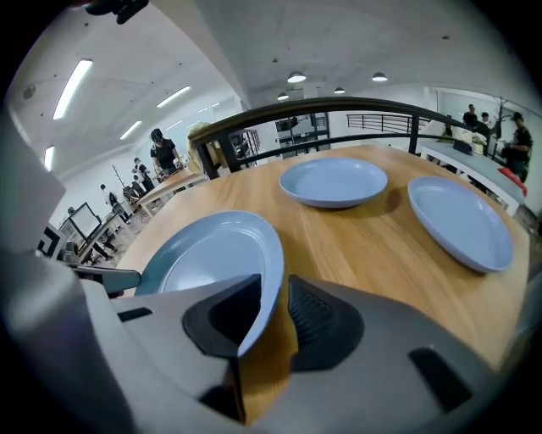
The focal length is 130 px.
Between the point at 252,242 and the point at 229,102, how far is it, in mm?
Answer: 5390
What depth does the camera see the point at 296,186 at, in mm?
Answer: 312
Check if the point at 363,126 is closer to camera than the point at 201,108.
Answer: no
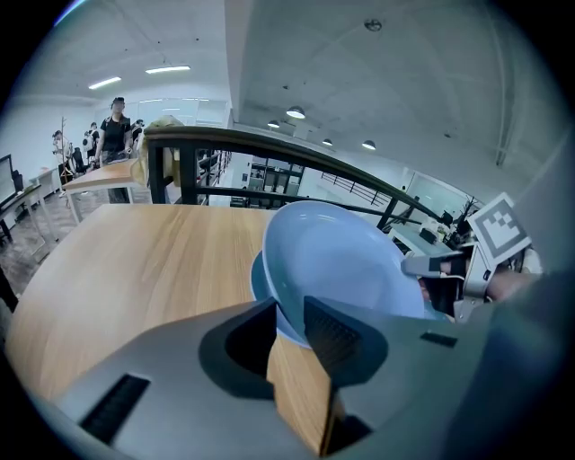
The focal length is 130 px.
Between the point at 393,271 and the point at 234,225, how far is it, in mm?
Answer: 380
What depth does the camera see the point at 234,225 at, in mm?
Answer: 370
Check if the point at 380,164 is closer to camera than the point at 393,271.
Answer: no
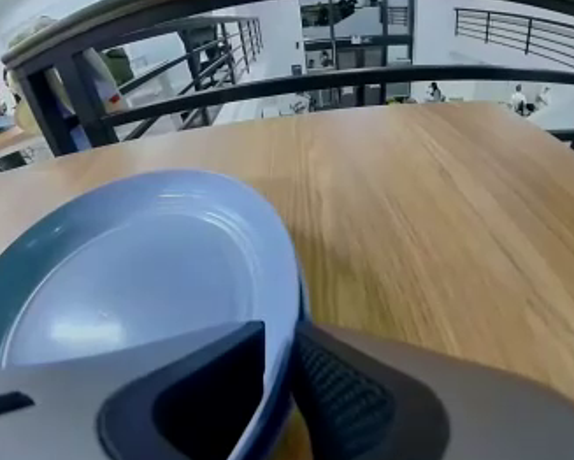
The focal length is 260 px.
Between the point at 204,148 and the point at 79,4, how far is it, in mm?
Answer: 5742
What depth does the camera see the point at 48,220 at, in mm?
Answer: 181
Check if the point at 79,4 is closer to camera than the point at 165,21.
Answer: no
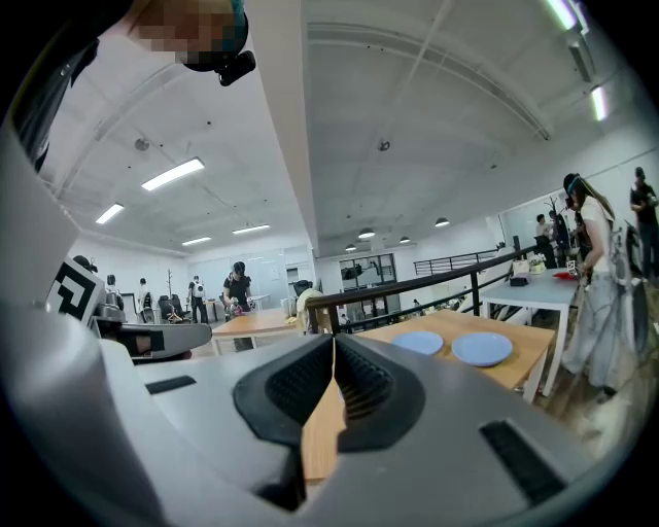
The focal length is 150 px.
Between the point at 305,121 and the point at 390,351, how far is it, in mm?
Answer: 1237
What depth does the camera see the point at 463,249 at, in mm?
Answer: 4966
Check if the point at 390,351 is closer to camera than the point at 305,121.
Answer: yes
